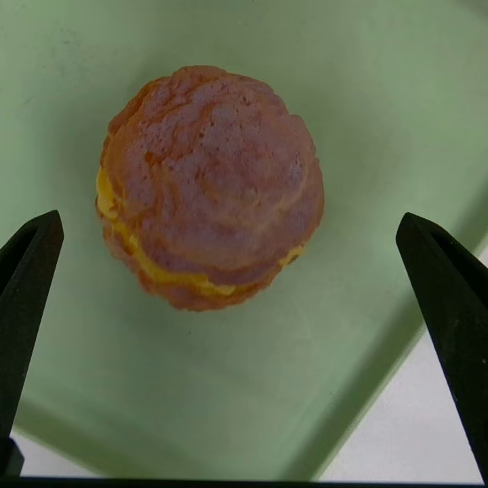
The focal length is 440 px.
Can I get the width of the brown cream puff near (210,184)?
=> 67 mm
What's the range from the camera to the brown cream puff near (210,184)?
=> 111 mm
